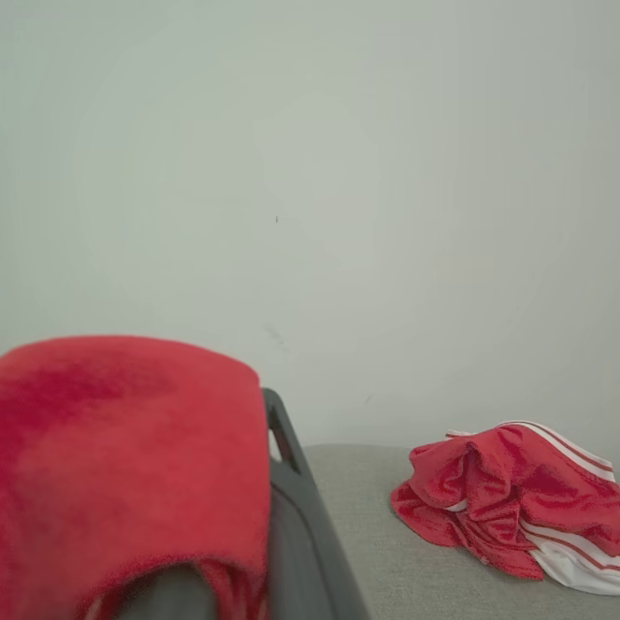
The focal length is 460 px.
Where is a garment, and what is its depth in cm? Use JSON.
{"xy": [509, 494], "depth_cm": 37.1}
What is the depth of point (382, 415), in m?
0.71
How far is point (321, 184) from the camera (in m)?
0.60
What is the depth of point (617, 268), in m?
0.62
